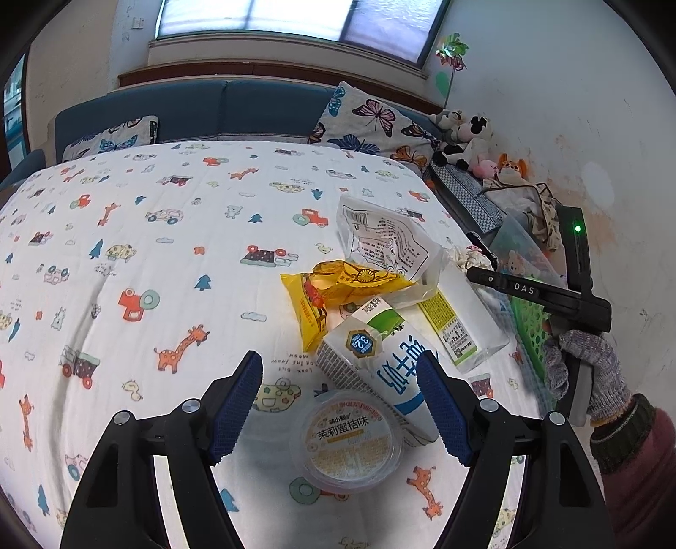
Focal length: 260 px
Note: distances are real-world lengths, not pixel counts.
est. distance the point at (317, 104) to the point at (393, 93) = 595mm
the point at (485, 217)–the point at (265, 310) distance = 1049mm
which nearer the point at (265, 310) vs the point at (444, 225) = The point at (265, 310)
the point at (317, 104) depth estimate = 980mm
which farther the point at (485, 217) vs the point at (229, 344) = The point at (485, 217)
